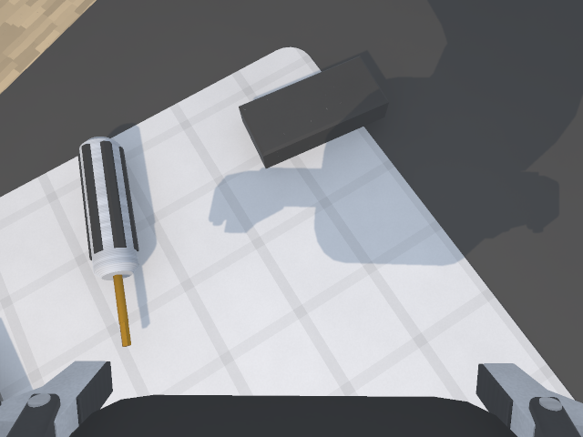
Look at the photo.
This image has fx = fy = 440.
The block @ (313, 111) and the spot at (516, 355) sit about 144 mm from each other.
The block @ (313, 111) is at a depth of 214 mm.
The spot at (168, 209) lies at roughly 219 mm from the camera.
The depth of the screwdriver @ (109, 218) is 198 mm.
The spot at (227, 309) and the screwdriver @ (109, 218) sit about 67 mm from each other.
